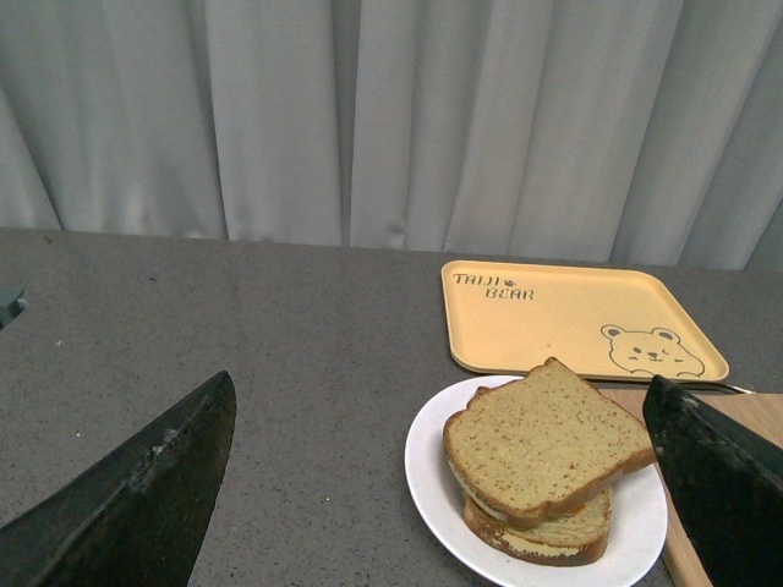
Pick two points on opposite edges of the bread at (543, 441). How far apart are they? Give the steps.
True size ≈ 11.0 cm
Opposite edges: (511, 383), (579, 504)
Size in the image = √((579 - 511)² + (504 - 383)²) = 139 px
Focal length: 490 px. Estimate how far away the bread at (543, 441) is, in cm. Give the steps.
Depth = focal length · true size / size in the image = 490 · 11.0 / 139 = 38.8 cm
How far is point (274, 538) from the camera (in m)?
0.35
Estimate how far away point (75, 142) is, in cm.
68.3
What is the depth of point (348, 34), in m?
0.59
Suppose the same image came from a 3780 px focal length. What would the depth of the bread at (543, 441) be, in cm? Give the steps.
Depth = focal length · true size / size in the image = 3780 · 11.0 / 139 = 299.1 cm
